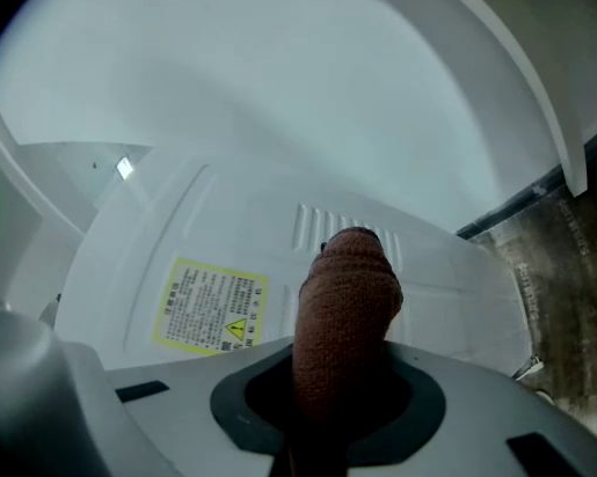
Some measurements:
Need to know how much deeper pixel <210, 103> is than pixel <381, 94>. 0.068 meters, approximately.
How far does pixel <368, 111> lie from the point of view of this shot? That's 0.251 meters.
I'd like the distance from the camera to pixel <470, 140>. About 0.217 meters from the camera.
Tell me the distance from the viewpoint to pixel <493, 248>. I'd say 0.366 meters.
